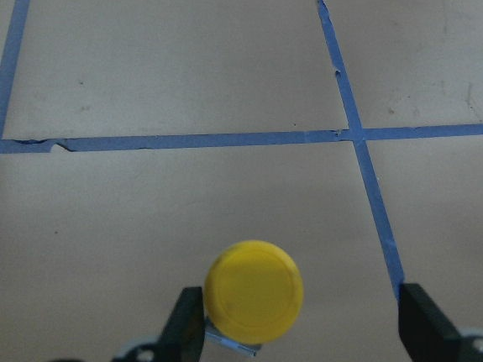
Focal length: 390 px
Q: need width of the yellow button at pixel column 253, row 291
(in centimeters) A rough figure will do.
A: about 4 cm
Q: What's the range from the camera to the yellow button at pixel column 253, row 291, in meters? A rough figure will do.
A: about 0.15 m
